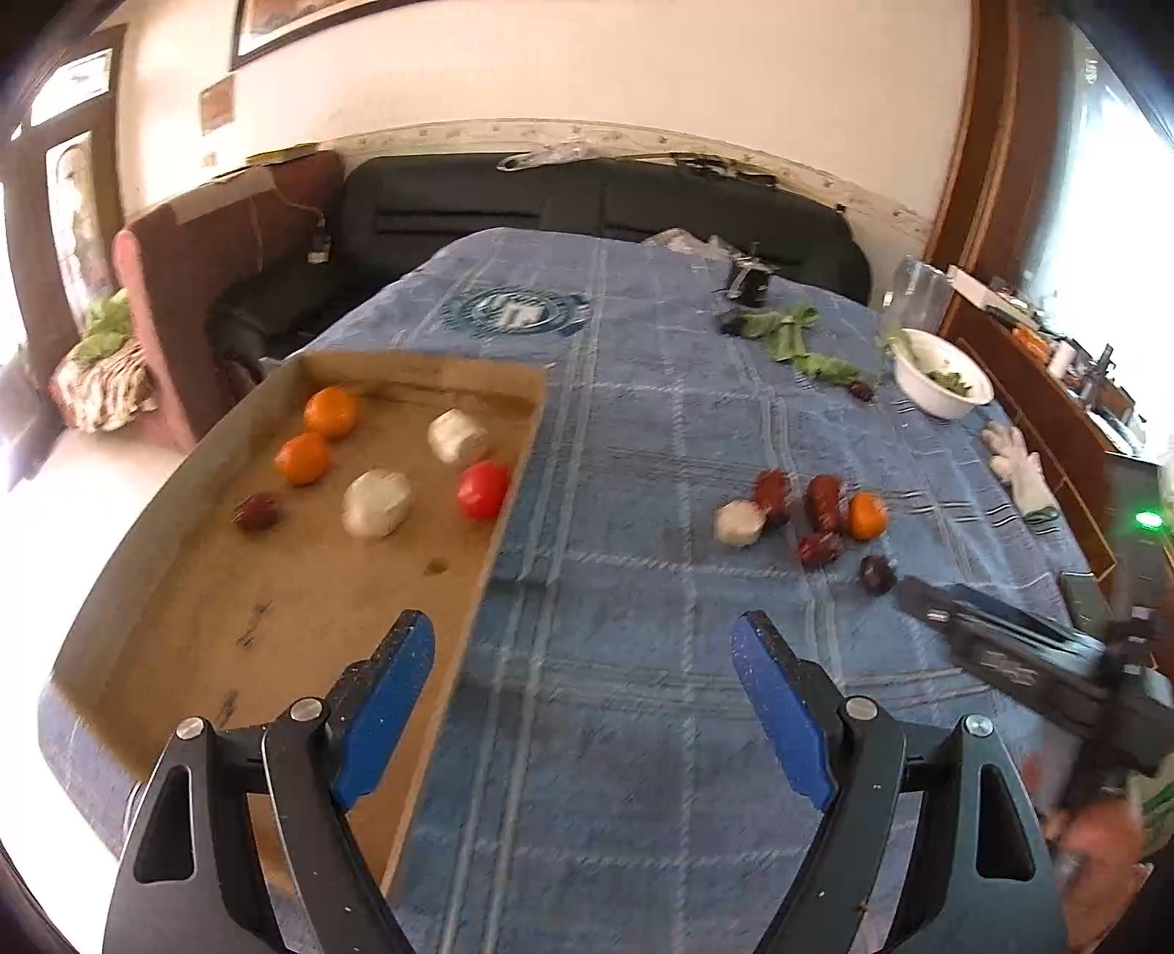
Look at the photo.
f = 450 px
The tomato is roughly 26 mm across.
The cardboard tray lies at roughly 162 mm from the camera.
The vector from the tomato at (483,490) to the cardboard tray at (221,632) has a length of 160 mm.
